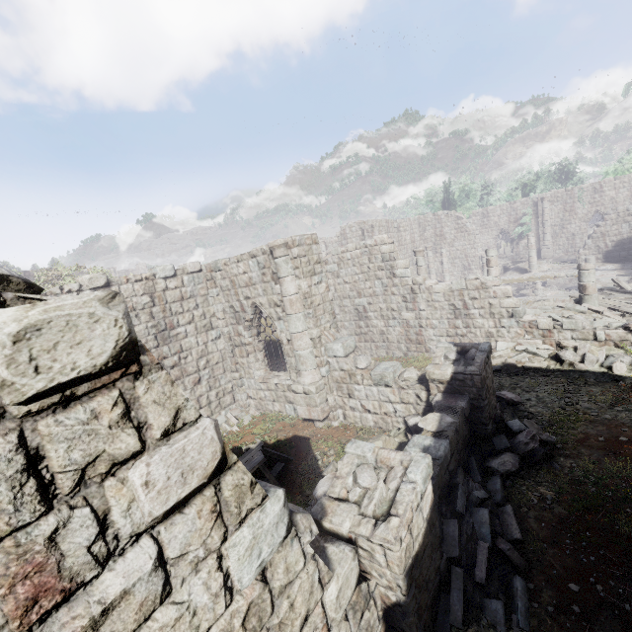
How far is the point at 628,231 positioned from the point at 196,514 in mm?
33345

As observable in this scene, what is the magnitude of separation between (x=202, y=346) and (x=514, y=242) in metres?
37.7

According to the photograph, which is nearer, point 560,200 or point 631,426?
point 631,426

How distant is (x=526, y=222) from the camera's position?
116 feet

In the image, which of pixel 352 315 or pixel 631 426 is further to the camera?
pixel 352 315

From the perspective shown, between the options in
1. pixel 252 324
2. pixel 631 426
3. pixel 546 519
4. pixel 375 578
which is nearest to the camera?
pixel 375 578

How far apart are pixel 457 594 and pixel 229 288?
1100 cm

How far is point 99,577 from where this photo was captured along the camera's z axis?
67.5 inches

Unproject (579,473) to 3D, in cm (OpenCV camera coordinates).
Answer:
(546, 327, 655)

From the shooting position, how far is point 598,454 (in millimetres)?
6977

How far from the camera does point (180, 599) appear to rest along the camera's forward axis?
2057 mm

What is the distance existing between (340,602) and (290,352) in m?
8.43

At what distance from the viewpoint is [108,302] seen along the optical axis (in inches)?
69.7

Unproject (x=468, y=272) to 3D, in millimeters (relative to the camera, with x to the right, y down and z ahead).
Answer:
(15216, -4383, 31516)

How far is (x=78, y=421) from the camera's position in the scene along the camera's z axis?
66.0 inches

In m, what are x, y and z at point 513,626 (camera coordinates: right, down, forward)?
(2.72, 4.27, 4.34)

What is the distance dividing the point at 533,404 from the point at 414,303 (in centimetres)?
672

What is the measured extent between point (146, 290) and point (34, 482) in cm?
1073

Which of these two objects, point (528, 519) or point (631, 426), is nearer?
point (528, 519)

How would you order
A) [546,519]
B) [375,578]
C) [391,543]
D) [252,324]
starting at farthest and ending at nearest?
[252,324] > [546,519] > [375,578] > [391,543]

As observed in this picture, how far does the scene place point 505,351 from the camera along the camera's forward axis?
1259 centimetres

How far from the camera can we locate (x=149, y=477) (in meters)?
1.88

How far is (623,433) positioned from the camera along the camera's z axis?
7441 millimetres
